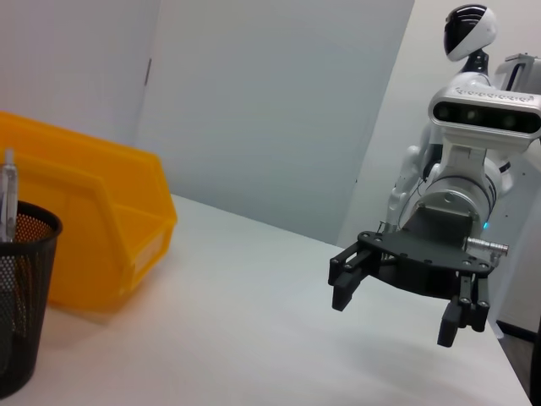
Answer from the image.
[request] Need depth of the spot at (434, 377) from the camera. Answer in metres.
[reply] 0.485 metres.
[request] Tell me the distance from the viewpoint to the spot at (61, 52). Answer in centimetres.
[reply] 62.2 centimetres.
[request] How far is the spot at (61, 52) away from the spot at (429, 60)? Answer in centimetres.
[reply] 214.5 centimetres.
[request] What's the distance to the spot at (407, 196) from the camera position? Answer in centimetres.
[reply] 227.0 centimetres.
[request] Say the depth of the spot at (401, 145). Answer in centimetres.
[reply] 254.1 centimetres.
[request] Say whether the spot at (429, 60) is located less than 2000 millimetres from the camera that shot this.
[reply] No.
